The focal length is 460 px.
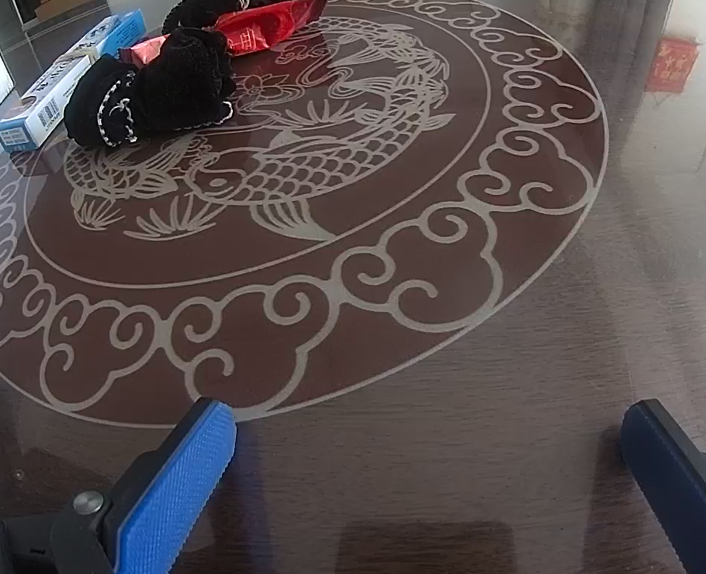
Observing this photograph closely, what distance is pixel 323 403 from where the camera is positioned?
0.12 m

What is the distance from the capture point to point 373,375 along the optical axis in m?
0.12

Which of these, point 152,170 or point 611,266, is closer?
point 611,266

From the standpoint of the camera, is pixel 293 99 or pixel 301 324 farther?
pixel 293 99

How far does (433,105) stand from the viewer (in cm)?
19.1

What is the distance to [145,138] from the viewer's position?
208mm

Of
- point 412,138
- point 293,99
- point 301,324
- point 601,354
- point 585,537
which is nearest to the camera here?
point 585,537

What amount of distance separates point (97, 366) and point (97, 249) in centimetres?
5.5

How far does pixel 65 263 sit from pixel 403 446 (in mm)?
155

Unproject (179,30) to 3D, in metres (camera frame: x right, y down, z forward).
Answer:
(-0.089, -0.121, 0.186)

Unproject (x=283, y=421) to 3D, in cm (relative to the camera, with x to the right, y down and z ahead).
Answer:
(-2.0, 3.6, 12.0)

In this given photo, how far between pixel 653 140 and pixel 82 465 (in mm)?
255

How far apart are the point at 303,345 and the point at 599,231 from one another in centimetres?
10.5

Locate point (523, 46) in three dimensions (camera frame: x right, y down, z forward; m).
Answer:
(0.091, -0.135, 0.219)

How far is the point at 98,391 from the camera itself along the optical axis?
13.2 centimetres

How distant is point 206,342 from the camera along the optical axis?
0.14 meters

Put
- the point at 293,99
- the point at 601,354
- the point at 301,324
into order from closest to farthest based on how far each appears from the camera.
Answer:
the point at 601,354, the point at 301,324, the point at 293,99

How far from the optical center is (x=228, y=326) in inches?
5.49

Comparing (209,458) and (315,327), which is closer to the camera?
(209,458)

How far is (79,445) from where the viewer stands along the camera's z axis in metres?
0.12

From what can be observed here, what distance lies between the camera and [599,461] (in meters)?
0.10

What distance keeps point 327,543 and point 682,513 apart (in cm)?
8.1

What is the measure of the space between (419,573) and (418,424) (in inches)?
1.54
